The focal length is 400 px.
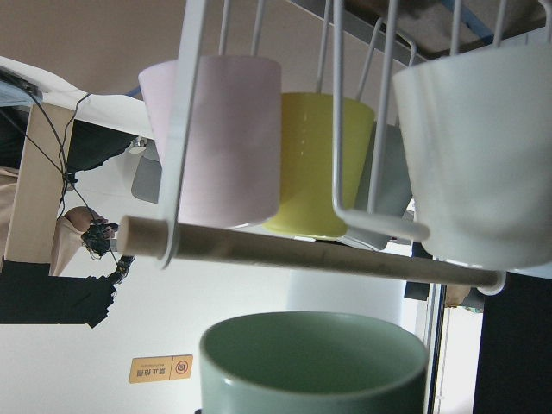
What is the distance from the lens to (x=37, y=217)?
1014 mm

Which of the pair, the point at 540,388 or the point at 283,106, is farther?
the point at 540,388

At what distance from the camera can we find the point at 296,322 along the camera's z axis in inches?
6.65

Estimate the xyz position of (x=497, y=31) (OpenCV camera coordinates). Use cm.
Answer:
(11.7, -9.4, 21.1)

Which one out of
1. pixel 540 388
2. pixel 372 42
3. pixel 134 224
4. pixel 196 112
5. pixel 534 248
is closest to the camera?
pixel 134 224

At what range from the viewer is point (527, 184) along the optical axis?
0.484ft

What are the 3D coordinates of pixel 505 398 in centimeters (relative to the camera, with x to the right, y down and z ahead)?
(52.2, 42.9, 90.7)

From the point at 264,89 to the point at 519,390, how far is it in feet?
3.268

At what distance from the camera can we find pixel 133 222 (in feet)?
0.435

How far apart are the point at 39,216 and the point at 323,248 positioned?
3.420 ft

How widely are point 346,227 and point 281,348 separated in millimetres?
107

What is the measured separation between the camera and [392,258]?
20.4 cm

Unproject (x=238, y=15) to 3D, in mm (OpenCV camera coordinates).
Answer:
(-29, -146, 302)

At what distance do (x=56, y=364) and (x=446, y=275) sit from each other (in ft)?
8.644

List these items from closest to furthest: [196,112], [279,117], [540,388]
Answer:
[196,112]
[279,117]
[540,388]

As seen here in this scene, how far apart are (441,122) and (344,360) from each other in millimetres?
102

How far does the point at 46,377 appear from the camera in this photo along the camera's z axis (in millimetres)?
2285

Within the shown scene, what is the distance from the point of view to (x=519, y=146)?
0.478 ft

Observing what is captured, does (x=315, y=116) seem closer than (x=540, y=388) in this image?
Yes

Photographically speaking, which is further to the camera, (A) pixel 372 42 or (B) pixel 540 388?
(B) pixel 540 388

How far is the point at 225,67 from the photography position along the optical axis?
182 mm

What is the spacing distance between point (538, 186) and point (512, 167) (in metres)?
0.012

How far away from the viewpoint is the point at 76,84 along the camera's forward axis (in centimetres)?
49.8
